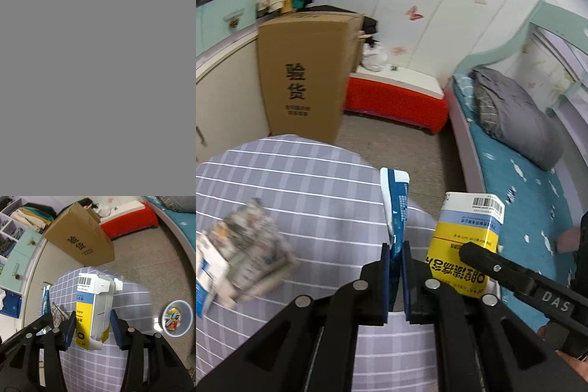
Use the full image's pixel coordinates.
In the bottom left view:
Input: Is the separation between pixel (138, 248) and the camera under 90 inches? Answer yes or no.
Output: yes
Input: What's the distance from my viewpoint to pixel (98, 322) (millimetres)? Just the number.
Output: 103
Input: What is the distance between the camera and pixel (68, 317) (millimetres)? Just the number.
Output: 313
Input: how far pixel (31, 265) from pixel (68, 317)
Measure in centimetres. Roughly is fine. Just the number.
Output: 81
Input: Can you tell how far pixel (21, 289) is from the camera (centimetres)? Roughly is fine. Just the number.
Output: 64
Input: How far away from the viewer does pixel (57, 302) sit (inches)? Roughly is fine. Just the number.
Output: 15
